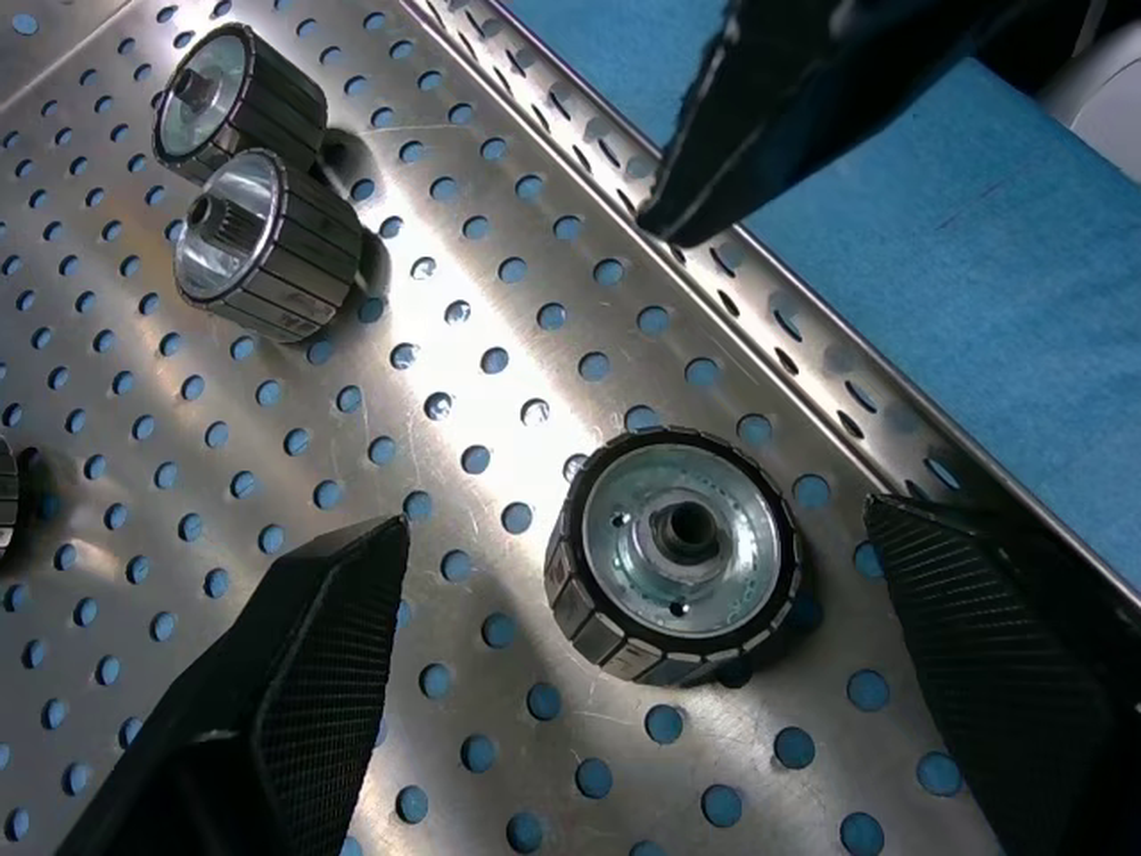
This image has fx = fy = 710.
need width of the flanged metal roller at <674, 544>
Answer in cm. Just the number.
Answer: 3.4
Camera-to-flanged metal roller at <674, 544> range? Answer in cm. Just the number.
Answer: 10.0
